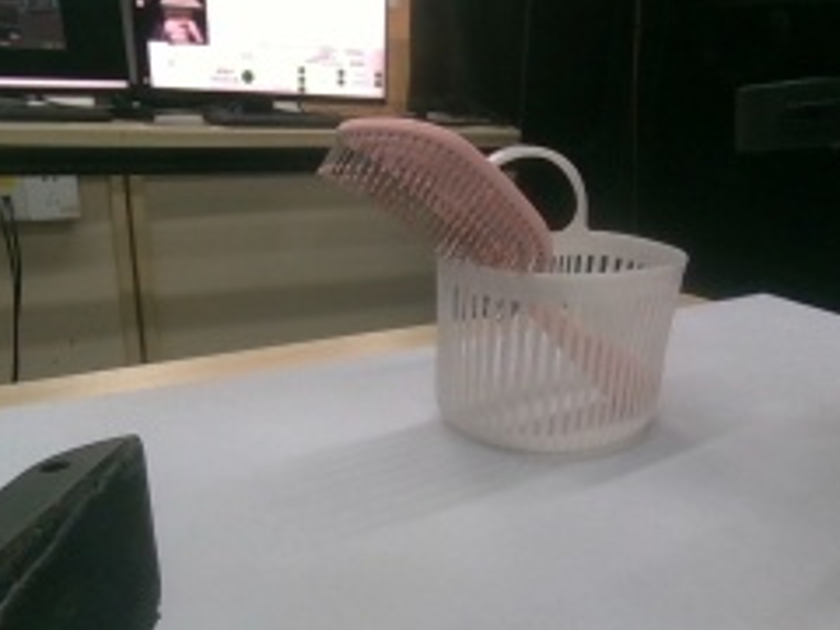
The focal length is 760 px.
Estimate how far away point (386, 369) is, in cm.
48.2
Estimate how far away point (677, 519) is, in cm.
33.5
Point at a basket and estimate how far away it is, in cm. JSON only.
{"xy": [551, 337], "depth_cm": 35.4}
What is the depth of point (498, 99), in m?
1.801
